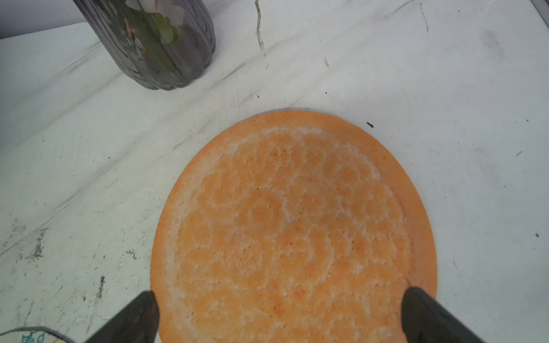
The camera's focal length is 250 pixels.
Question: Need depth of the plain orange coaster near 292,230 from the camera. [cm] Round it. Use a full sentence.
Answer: The estimated depth of the plain orange coaster near 292,230 from the camera is 20 centimetres.

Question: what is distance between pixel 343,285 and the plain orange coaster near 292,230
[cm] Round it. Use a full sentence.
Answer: The direct distance between pixel 343,285 and the plain orange coaster near 292,230 works out to 5 centimetres.

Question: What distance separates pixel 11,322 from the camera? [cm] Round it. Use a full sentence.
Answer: From the viewpoint of this photo, pixel 11,322 is 21 centimetres away.

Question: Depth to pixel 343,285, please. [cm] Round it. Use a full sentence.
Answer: The camera is separated from pixel 343,285 by 19 centimetres.

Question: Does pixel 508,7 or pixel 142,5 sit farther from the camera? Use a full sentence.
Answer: Given pixel 508,7 and pixel 142,5, the farther one from the lens is pixel 508,7.

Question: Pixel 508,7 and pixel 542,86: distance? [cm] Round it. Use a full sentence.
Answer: The vector from pixel 508,7 to pixel 542,86 has a length of 9 centimetres.

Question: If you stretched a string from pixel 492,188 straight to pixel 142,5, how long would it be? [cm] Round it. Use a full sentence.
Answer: The real-world distance between pixel 492,188 and pixel 142,5 is approximately 32 centimetres.

